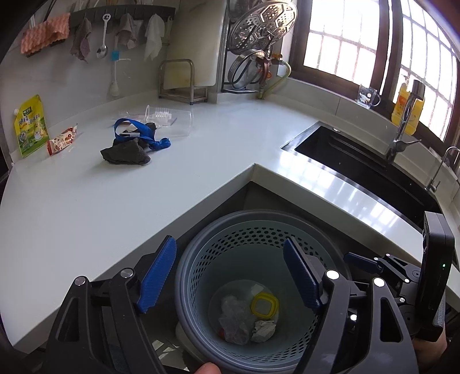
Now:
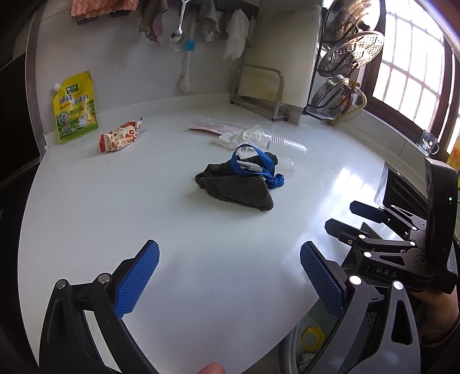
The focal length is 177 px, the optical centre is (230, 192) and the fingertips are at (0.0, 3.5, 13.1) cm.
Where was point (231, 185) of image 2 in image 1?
[116, 150]
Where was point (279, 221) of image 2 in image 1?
[155, 170]
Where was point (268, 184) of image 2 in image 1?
[151, 146]
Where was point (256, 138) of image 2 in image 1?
[156, 117]
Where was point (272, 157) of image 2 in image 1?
[151, 124]
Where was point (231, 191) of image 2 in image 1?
[117, 154]
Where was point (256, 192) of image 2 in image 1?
[131, 150]
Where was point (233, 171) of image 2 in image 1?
[118, 140]
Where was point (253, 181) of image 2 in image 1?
[129, 143]
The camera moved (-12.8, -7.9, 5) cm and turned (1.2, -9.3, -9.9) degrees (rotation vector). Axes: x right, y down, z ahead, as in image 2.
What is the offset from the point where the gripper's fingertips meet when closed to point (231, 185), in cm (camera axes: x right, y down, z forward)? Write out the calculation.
In image 1: (116, 150)
Lens distortion: too large to triangulate
Depth ≈ 20.9 cm
Right of the camera = (x − centre x) × depth ÷ focal length = (231 − 230) × 20.9 ÷ 177 = 0.1 cm
Down from the camera = (y − centre y) × depth ÷ focal length = (185 − 192) × 20.9 ÷ 177 = -0.8 cm
From the fingertips = (right, down, depth) − fingertips = (0.1, -0.8, 20.9) − (0.0, 3.5, 13.1) = (0.1, -4.3, 7.8) cm
Between the fingers? no
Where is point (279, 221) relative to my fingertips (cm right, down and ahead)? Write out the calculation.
In image 1: (155, 170)
Lens distortion: too large to triangulate
Depth ≈ 21.1 cm
Right of the camera ≈ 6.1 cm
Down from the camera ≈ 3.5 cm
From the fingertips = (right, down, depth) − fingertips = (6.1, 3.5, 21.1) − (0.0, 3.5, 13.1) = (6.1, 0.0, 8.0) cm
Between the fingers? no
